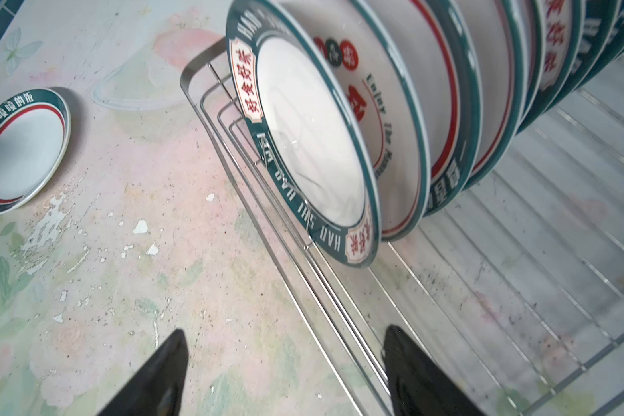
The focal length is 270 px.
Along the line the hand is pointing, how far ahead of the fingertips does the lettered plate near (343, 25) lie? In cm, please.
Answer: 11.4
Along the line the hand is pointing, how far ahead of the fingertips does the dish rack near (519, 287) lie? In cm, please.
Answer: 12.2
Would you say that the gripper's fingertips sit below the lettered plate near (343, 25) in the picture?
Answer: Yes
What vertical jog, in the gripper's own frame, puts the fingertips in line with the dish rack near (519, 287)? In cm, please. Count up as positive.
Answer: -10.3
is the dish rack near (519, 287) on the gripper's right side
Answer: Yes
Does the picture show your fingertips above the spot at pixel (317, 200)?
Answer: No
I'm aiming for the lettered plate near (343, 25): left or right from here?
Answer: right
